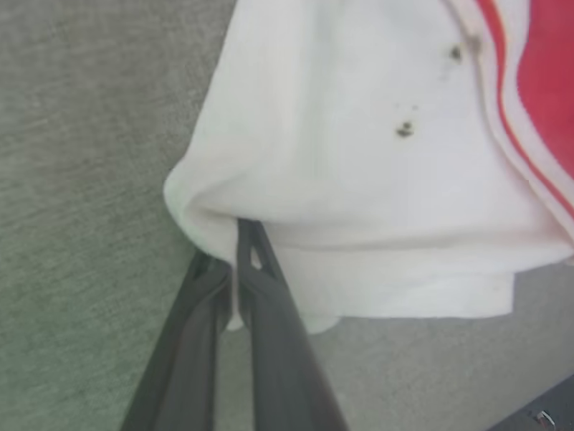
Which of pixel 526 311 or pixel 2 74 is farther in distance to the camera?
pixel 526 311

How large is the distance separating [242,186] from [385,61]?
5.2cm

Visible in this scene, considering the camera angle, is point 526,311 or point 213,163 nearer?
point 213,163

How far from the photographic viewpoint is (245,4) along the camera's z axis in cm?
8.4

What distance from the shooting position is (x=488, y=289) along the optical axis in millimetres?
131

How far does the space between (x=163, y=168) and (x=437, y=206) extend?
0.269 feet

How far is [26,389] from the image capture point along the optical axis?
91 mm

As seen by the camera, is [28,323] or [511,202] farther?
[511,202]

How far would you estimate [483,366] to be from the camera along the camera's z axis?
15.1 centimetres

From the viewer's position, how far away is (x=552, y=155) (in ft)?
0.39

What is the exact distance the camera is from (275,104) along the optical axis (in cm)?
9.0

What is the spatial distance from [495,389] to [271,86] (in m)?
0.16

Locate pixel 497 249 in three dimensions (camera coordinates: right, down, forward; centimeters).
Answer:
(7.0, 1.1, 12.4)

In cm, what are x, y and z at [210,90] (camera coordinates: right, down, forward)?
(-1.9, -3.2, 8.7)

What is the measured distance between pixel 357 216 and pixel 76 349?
0.284ft

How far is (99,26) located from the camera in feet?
0.25

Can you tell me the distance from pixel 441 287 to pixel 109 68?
0.12m

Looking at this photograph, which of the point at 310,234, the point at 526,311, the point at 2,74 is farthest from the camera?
the point at 526,311

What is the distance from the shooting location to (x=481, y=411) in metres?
0.16

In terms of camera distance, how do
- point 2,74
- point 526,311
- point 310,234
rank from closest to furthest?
point 2,74 → point 310,234 → point 526,311

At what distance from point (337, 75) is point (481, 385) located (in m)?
0.14

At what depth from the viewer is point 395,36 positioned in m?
0.10

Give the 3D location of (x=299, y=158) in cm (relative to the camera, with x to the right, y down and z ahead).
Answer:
(0.3, -1.5, 9.4)
